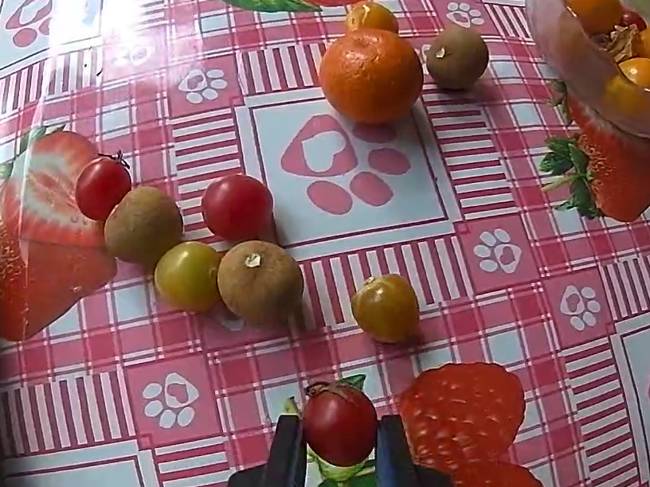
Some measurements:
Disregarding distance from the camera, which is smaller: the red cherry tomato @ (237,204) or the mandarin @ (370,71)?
The red cherry tomato

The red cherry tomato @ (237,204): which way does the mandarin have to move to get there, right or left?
Left

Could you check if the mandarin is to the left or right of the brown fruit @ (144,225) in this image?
Right

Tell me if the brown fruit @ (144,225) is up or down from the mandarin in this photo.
Down

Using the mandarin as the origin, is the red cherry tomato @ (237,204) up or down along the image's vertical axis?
Down

